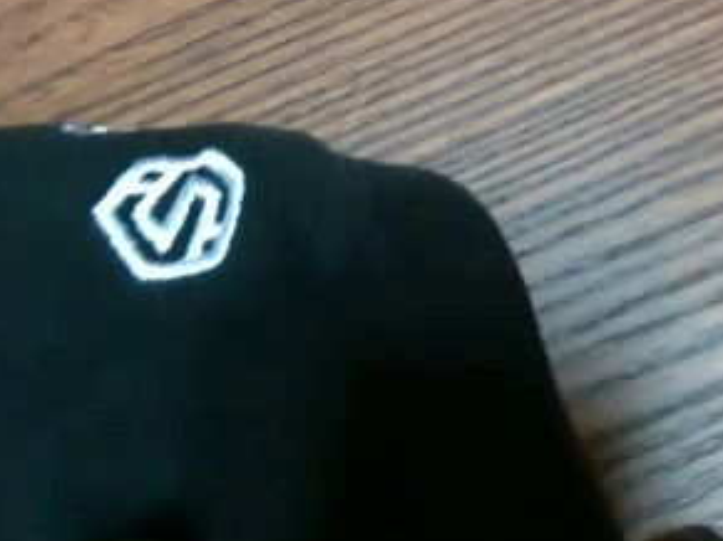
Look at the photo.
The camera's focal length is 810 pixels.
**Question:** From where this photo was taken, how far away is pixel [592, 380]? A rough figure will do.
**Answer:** Looks like 0.11 metres.

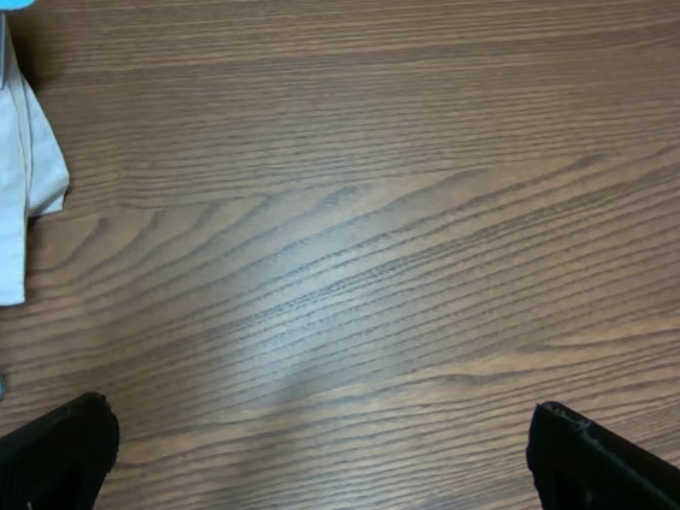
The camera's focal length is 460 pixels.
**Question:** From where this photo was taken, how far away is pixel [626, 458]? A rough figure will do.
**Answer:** Looks like 0.07 metres.

